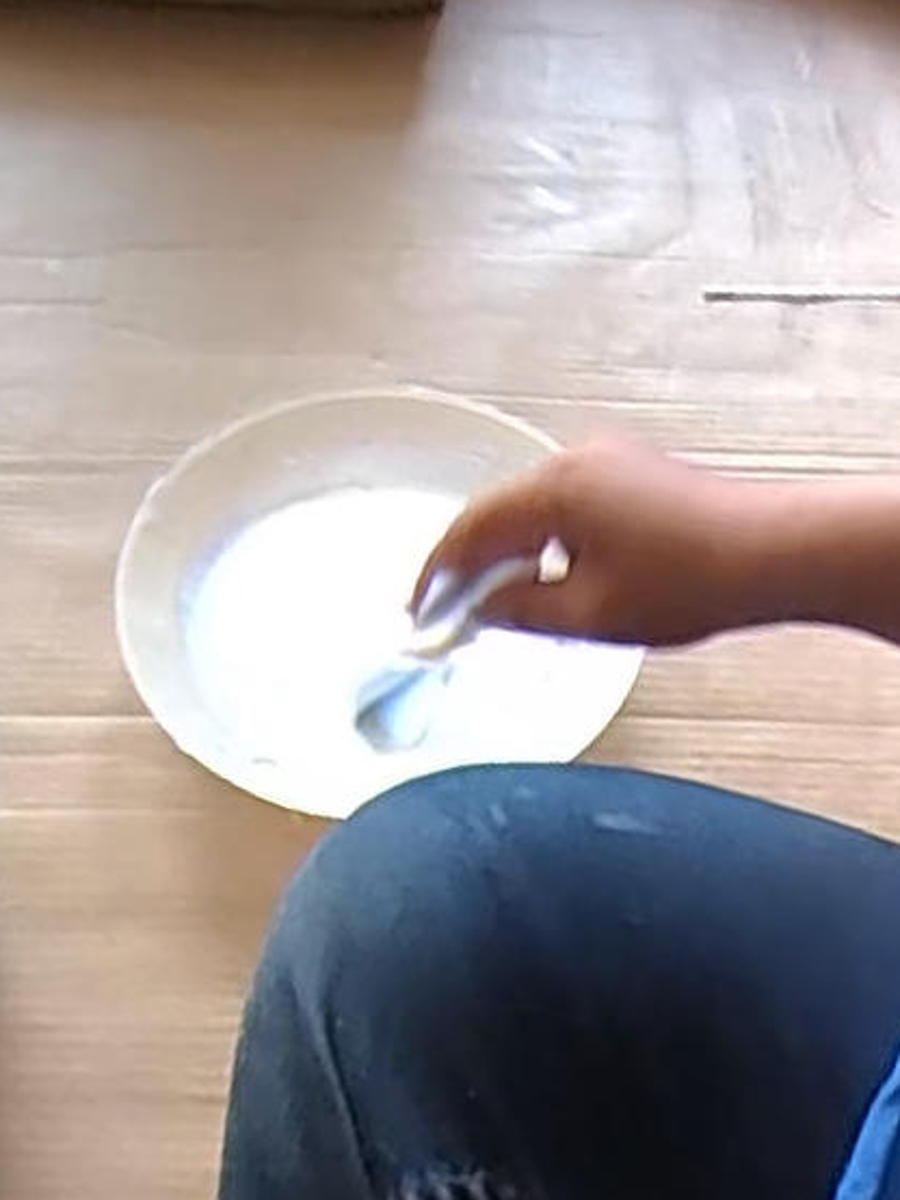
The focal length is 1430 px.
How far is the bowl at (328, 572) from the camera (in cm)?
61.3
